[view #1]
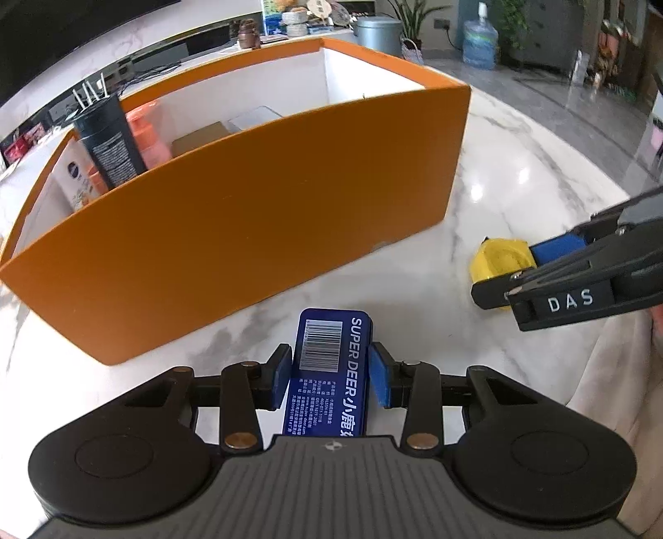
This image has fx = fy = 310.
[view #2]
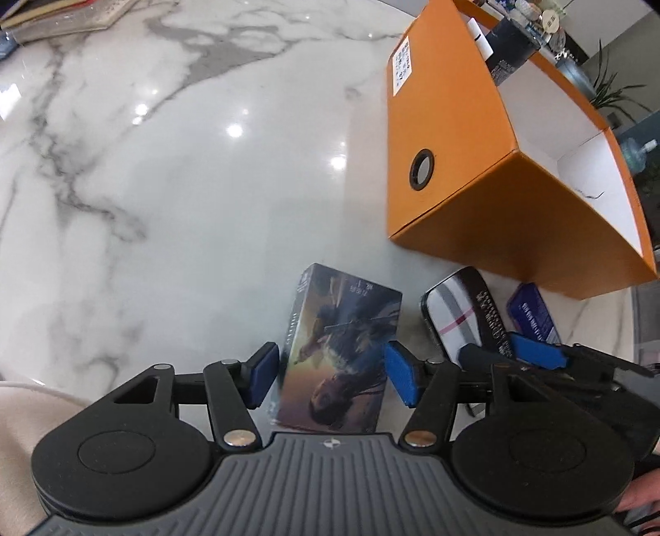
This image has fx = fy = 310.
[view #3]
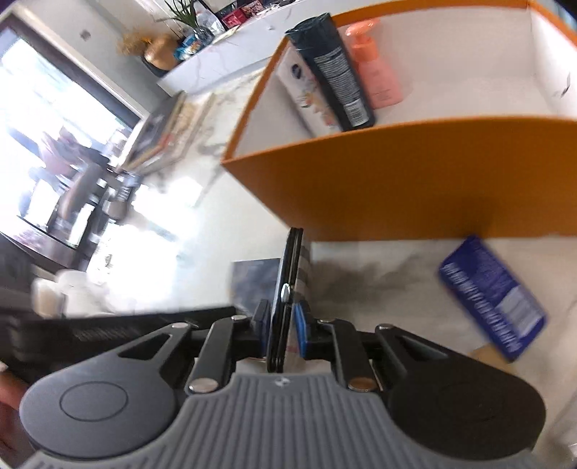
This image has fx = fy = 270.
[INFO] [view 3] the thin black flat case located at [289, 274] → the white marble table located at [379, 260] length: 9.7 centimeters.
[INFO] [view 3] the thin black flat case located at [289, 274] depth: 13.6 centimeters.
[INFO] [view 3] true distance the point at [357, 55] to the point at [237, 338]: 27.2 centimeters.
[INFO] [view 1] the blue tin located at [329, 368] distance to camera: 15.0 centimeters.
